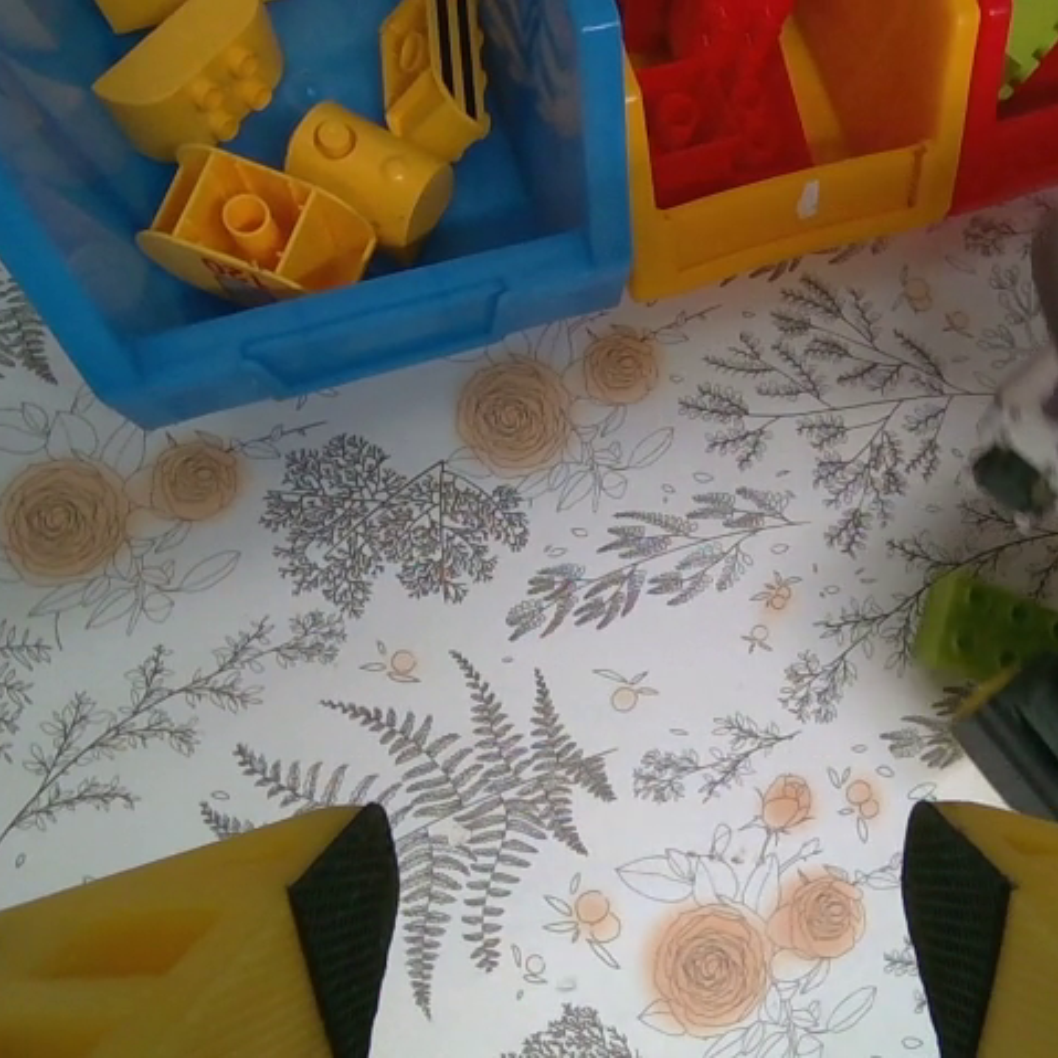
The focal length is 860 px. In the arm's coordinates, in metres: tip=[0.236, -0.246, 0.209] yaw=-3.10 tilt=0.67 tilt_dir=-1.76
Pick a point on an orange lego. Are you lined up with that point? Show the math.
Orange lego: pixel (244, 230)
Where the gripper would land if it went straight down: (543, 749)
Offset right in the image ≈ -0.092 m
Offset up in the image ≈ 0.153 m
Image right, in the arm's axes = (cos(yaw), sin(yaw)) = (cos(-3.10), sin(-3.10)) = (-0.999, -0.042)
Image up, in the arm's axes = (-sin(yaw), cos(yaw)) = (0.042, -0.999)
Move = offset right × image right + offset up × image up = -0.092 × (-0.999, -0.042) + 0.153 × (0.042, -0.999) = (0.098, -0.149) m
Target = tip + move = (0.236, -0.246) + (0.098, -0.149) = (0.334, -0.395) m
Length of the move = √(0.098² + (-0.149)²) = 0.178 m
Lined up (within 0.02 m)? 0.178 ≥ 0.02, so no
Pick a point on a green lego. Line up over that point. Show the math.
Green lego: pixel (981, 632)
Where the gripper would land if it went straight down: (543, 749)
Offset right in the image ≈ 0.150 m
Offset up in the image ≈ 0.036 m
Image right, in the arm's axes = (cos(yaw), sin(yaw)) = (cos(-3.10), sin(-3.10)) = (-0.999, -0.042)
Image up, in the arm's axes = (-sin(yaw), cos(yaw)) = (0.042, -0.999)
Move = offset right × image right + offset up × image up = 0.150 × (-0.999, -0.042) + 0.036 × (0.042, -0.999) = (-0.148, -0.042) m
Target = tip + move = (0.236, -0.246) + (-0.148, -0.042) = (0.088, -0.288) m
Length of the move = √((-0.148)² + (-0.042)²) = 0.154 m
Lined up before moving (within 0.02 m)? 0.154 ≥ 0.02, so no
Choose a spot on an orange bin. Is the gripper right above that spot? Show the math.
Orange bin: pixel (877, 65)
Where the gripper would land if it went straight down: (543, 749)
Offset right in the image ≈ 0.112 m
Offset up in the image ≈ 0.230 m
Image right, in the arm's axes = (cos(yaw), sin(yaw)) = (cos(-3.10), sin(-3.10)) = (-0.999, -0.042)
Image up, in the arm's axes = (-sin(yaw), cos(yaw)) = (0.042, -0.999)
Move = offset right × image right + offset up × image up = 0.112 × (-0.999, -0.042) + 0.230 × (0.042, -0.999) = (-0.102, -0.234) m
Target = tip + move = (0.236, -0.246) + (-0.102, -0.234) = (0.134, -0.480) m
Length of the move = √((-0.102)² + (-0.234)²) = 0.255 m
Lined up (within 0.02 m)? 0.255 ≥ 0.02, so no
